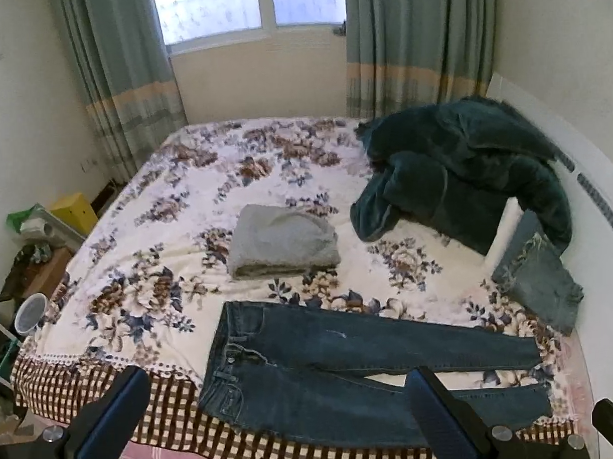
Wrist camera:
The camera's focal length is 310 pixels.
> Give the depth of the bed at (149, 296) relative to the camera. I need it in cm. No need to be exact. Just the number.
84
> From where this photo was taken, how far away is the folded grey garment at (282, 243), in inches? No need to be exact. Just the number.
32
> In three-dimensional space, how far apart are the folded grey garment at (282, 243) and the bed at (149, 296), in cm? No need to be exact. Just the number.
41
